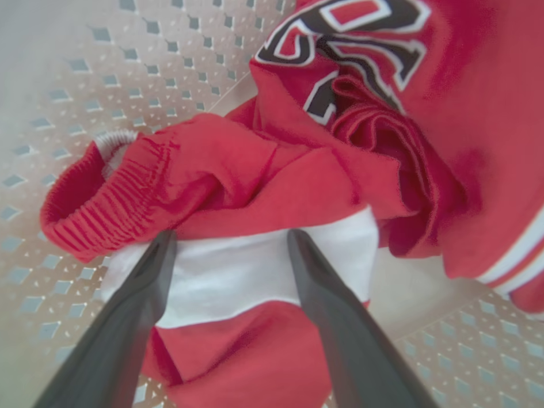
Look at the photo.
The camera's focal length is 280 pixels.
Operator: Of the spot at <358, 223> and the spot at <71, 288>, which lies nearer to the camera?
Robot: The spot at <358, 223> sits closer.
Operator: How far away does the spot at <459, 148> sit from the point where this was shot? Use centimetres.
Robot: Depth: 9.5 centimetres.
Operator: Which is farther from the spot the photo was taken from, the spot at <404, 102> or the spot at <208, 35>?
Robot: Probably the spot at <208, 35>.
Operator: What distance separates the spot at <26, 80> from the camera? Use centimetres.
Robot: About 8.3 centimetres.
